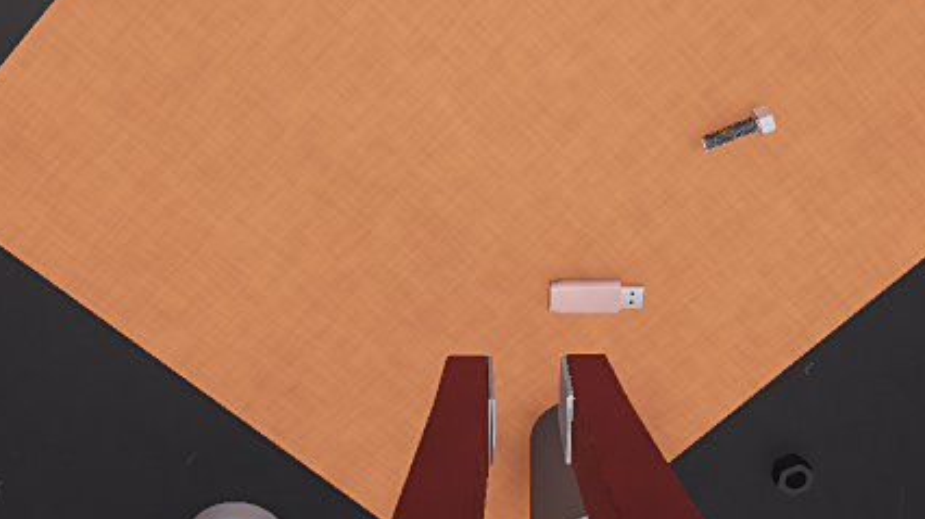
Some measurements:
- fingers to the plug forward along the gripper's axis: 22 cm
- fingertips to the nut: 36 cm
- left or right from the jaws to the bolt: right
